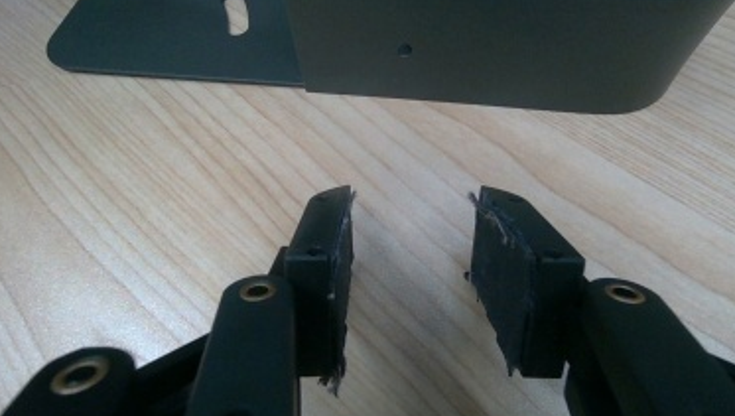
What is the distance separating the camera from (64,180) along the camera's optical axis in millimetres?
131

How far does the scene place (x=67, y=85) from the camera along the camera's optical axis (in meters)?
0.150

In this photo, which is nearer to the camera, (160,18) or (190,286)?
(190,286)

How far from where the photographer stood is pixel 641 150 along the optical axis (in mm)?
125

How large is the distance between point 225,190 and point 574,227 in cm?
9.9

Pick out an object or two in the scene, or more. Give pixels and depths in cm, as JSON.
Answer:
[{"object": "black metal bracket", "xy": [487, 52], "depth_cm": 11.9}]

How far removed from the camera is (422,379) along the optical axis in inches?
3.89

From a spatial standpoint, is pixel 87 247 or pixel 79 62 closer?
pixel 87 247

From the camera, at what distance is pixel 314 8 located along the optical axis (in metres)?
0.114

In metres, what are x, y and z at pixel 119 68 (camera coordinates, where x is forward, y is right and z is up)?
(0.151, -0.088, 0.049)

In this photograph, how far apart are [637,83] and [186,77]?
14.4cm

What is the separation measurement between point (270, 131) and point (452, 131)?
0.057 meters

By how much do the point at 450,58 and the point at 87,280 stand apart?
117 mm

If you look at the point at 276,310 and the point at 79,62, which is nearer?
the point at 276,310

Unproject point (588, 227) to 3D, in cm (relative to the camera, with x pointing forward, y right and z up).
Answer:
(11.5, 6.0, -0.5)

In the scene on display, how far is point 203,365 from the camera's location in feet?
0.179

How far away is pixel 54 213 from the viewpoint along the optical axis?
0.412 feet

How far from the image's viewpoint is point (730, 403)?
0.046 metres
